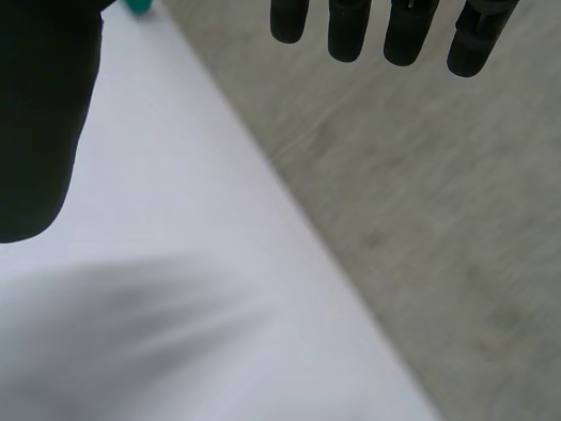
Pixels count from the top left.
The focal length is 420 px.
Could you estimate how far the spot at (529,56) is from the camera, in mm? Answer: Looks like 565 millimeters.
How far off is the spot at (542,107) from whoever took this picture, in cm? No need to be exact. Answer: 56 centimeters or so.
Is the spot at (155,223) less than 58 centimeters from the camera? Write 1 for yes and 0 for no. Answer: 1
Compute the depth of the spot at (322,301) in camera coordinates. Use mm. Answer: The camera is 567 millimeters from the spot at (322,301).
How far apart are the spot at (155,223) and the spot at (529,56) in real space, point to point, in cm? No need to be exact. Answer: roughly 53 centimeters
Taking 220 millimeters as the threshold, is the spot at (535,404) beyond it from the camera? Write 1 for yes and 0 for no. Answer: 1
